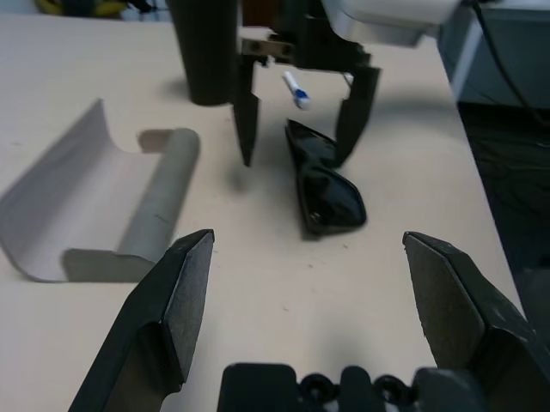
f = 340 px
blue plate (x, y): Blue plate not visible.
marker pen (x, y): column 295, row 89
dist pixel column 264, row 122 to pixel column 450, row 343: 30.8 centimeters.
closer one (pixel column 307, row 256, pixel column 387, row 309): Pixel column 387, row 309.
